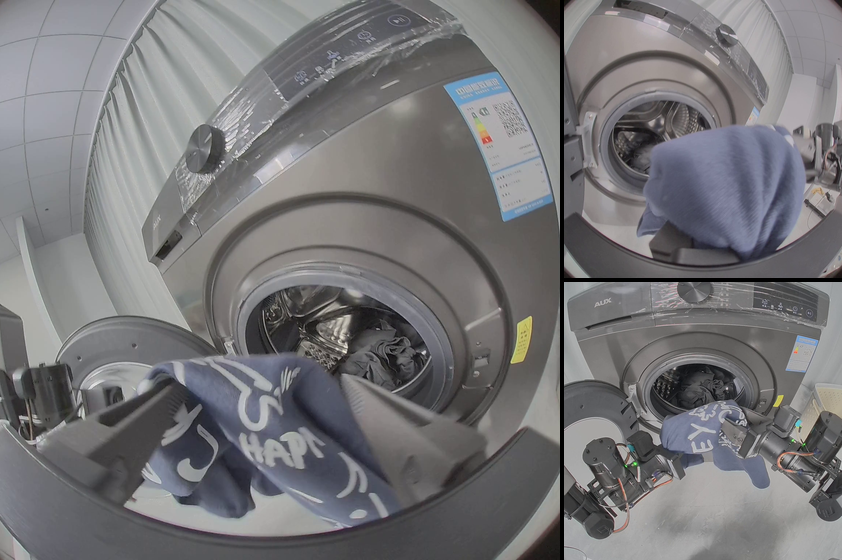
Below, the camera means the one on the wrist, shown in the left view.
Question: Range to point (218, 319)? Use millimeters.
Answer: 336 mm.

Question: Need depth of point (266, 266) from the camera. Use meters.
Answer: 0.235 m.

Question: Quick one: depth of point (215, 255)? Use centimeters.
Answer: 25.9 cm.

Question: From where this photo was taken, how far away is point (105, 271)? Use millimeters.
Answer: 2288 mm.

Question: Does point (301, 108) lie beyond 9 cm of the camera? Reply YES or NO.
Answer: YES.

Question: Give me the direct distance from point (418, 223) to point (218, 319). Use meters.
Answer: 0.328 m.

